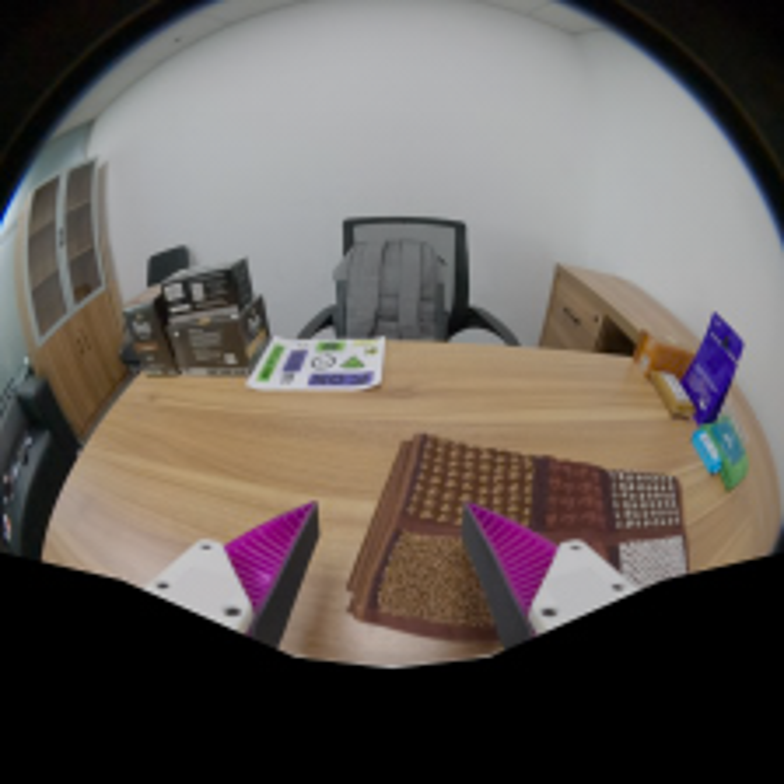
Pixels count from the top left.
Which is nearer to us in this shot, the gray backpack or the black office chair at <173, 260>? The nearer one is the gray backpack.
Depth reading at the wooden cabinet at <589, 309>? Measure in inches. Looks like 34.0 inches.
